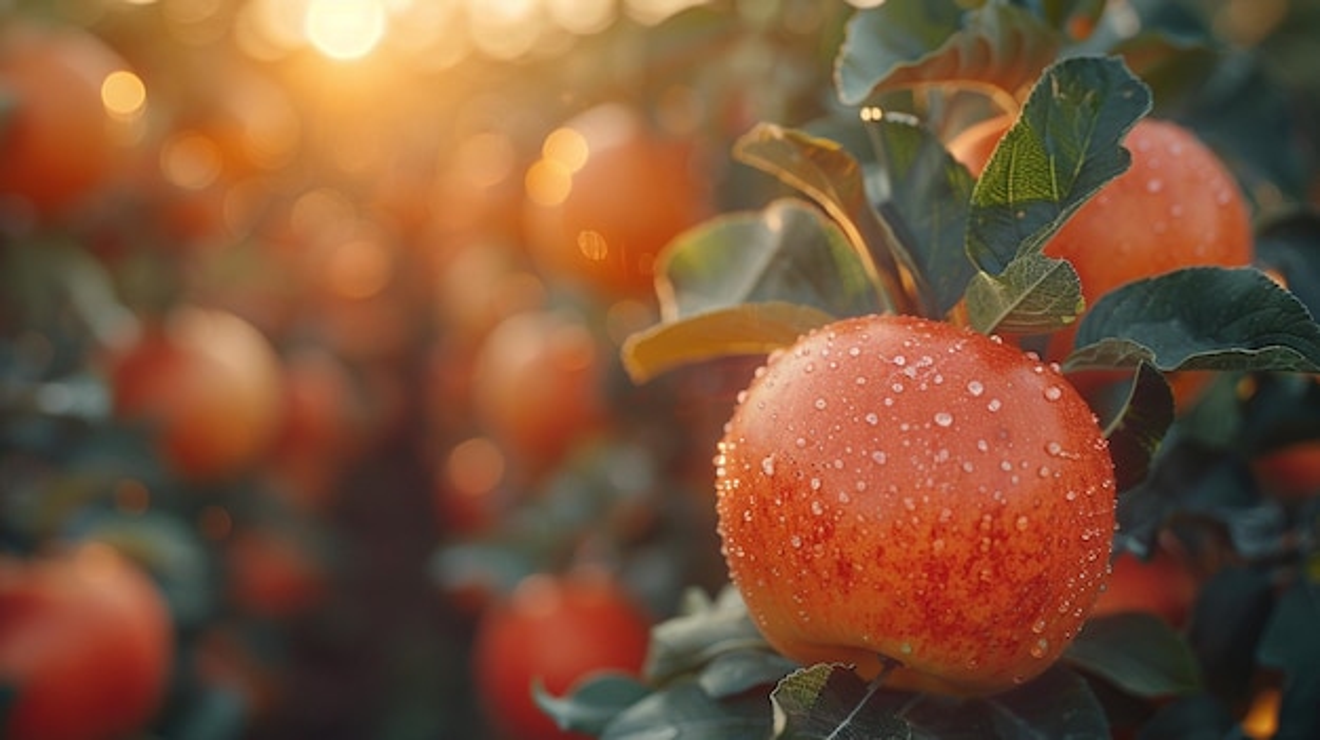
| the green leaf located at <764, 264> vs the ripe apple with dew located at <916, 502> nearer | ripe apple with dew |
| measured depth of pixel <1306, 599> (cm) | 44.8 |
| distance camera to pixel <770, 450> (cm) | 36.8 |
| farther one between pixel <1200, 557> and pixel <918, 416> | pixel <1200, 557> |
| pixel <918, 416> / the ripe apple with dew located at <916, 502> distance (cm) | 1.6 |
